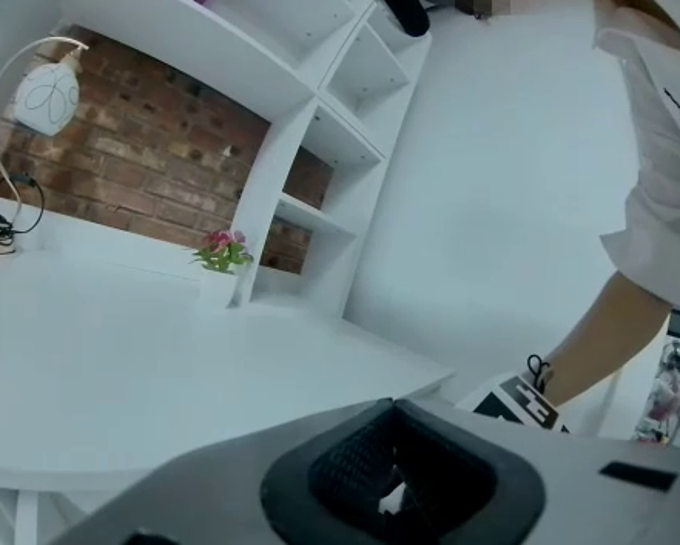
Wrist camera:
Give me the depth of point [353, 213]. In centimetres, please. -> 75.0
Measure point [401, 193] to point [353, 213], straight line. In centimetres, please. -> 25.4
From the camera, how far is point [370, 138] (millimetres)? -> 671
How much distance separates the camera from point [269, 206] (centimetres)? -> 52.7
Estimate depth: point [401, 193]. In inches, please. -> 34.0
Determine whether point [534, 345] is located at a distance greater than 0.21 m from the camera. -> yes
